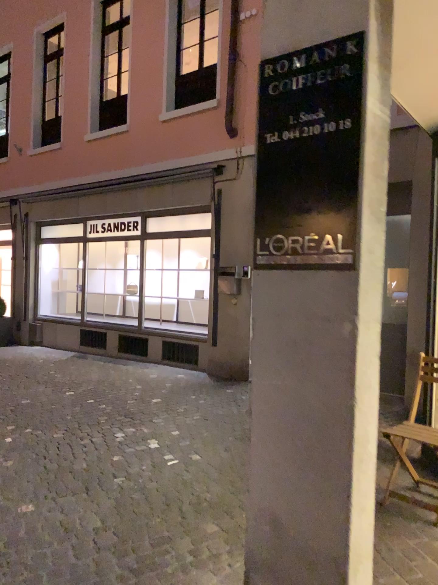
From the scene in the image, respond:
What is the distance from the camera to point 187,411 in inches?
197

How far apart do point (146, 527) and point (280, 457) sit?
153 centimetres

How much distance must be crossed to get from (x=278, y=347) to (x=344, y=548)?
0.58m

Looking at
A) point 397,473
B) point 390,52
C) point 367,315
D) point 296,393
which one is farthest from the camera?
point 397,473

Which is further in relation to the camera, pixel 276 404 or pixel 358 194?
pixel 276 404

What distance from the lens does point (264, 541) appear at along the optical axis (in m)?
1.49

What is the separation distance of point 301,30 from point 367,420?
3.82 feet

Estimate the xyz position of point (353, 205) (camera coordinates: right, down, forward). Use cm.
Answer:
(37, -22, 133)

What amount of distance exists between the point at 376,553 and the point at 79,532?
4.99ft

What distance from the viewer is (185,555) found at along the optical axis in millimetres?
2355

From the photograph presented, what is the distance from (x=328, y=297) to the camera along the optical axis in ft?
4.54

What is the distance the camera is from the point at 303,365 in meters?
1.43

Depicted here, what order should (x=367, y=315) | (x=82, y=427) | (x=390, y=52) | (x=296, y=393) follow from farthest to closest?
(x=82, y=427)
(x=390, y=52)
(x=296, y=393)
(x=367, y=315)

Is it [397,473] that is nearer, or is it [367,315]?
[367,315]

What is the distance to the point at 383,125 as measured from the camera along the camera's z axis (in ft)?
4.44

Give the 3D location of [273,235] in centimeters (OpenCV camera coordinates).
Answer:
(17, -16, 148)

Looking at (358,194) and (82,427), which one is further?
(82,427)

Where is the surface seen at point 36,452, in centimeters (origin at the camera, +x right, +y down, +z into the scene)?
(-143, 131, 380)

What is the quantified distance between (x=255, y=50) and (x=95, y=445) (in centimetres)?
335

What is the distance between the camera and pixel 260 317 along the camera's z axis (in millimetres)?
1514

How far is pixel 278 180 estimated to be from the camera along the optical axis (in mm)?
1479

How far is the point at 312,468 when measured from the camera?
4.62 feet

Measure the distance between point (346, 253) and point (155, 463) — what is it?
9.03 feet
